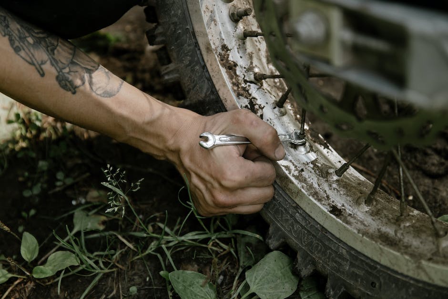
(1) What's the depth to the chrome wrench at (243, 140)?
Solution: around 76.6cm
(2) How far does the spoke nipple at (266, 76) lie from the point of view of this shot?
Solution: around 80.1cm
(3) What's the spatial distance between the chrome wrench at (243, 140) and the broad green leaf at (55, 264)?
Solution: around 28.3cm
